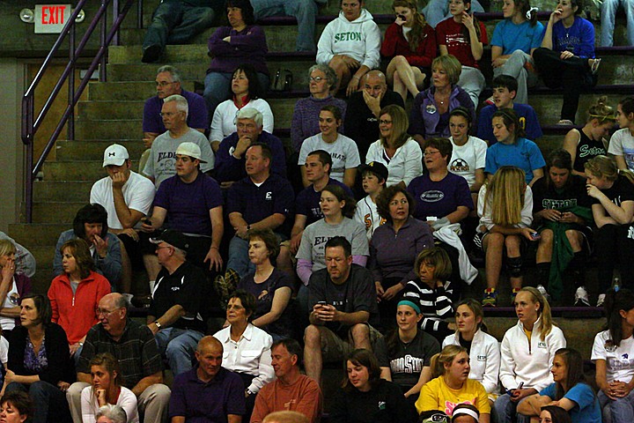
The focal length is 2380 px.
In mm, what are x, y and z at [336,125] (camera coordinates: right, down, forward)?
(157, -679, 18844)

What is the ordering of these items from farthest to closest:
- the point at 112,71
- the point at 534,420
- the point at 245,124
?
the point at 112,71
the point at 245,124
the point at 534,420

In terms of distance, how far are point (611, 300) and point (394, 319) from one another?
2.10 metres

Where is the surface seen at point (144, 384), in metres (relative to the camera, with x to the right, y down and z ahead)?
(-1.12, 1.12, 15.48)

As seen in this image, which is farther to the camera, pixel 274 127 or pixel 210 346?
pixel 274 127

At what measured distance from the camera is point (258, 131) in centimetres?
1887

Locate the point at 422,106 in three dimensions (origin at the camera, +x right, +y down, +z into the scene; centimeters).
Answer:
(86, -86, 1956)

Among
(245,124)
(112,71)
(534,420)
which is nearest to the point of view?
(534,420)

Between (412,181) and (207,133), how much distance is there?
2701 mm

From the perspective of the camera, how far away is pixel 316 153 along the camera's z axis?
17.9 meters

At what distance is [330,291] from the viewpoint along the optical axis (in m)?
16.1

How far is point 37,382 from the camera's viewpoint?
1531 centimetres

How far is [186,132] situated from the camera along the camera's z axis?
19.1 metres

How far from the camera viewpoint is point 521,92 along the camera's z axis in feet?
65.9

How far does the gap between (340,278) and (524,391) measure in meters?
1.98

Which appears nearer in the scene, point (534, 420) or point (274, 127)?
point (534, 420)

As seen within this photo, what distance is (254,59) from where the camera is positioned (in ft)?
67.8

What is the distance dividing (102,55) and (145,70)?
16.5 inches

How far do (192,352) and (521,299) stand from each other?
2.33 m

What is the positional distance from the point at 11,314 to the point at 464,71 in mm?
5261

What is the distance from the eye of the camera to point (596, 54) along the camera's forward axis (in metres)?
21.2

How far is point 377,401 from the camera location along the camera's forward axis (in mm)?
14500

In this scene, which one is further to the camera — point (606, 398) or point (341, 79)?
point (341, 79)
